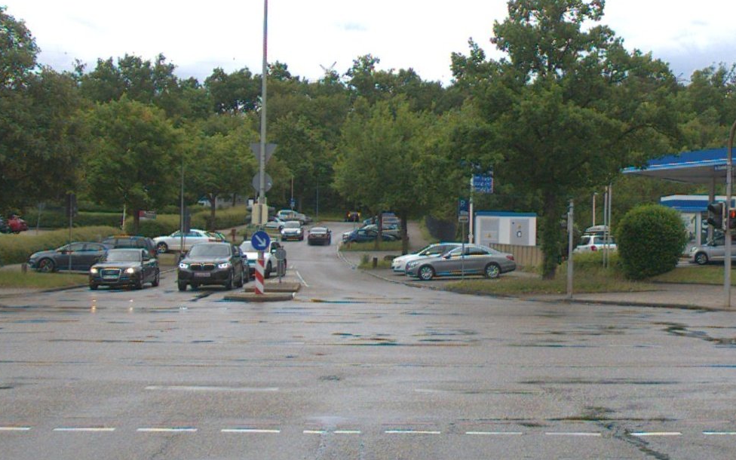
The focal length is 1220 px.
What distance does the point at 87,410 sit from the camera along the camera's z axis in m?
11.8

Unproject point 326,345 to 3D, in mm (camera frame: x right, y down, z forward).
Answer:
(-674, 1781, 19851)

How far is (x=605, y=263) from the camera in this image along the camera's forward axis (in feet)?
171

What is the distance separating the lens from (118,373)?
596 inches

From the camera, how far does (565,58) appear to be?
44818 millimetres

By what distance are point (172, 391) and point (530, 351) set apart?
7248 millimetres

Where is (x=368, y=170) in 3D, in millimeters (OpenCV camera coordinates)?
(38, -3207, 68706)

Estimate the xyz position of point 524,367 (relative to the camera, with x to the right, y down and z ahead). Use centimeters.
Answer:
(208, 175, 1610)

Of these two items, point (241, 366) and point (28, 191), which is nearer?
point (241, 366)

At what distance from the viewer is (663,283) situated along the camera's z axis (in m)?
45.2

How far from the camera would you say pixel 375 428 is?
10746mm

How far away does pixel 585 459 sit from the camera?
8.98m

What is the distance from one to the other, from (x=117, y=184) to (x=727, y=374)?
5842 cm

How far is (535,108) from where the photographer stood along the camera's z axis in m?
40.6

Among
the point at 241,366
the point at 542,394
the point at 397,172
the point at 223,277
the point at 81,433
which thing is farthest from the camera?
the point at 397,172

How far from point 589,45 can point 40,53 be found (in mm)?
20692

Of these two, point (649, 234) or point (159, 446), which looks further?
point (649, 234)

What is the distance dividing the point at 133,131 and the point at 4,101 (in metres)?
24.4

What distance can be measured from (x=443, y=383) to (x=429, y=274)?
41205mm

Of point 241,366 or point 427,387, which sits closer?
point 427,387

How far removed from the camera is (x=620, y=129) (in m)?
44.2

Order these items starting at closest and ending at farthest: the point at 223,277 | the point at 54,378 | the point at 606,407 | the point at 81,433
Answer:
the point at 81,433 → the point at 606,407 → the point at 54,378 → the point at 223,277

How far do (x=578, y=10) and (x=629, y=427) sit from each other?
121 ft
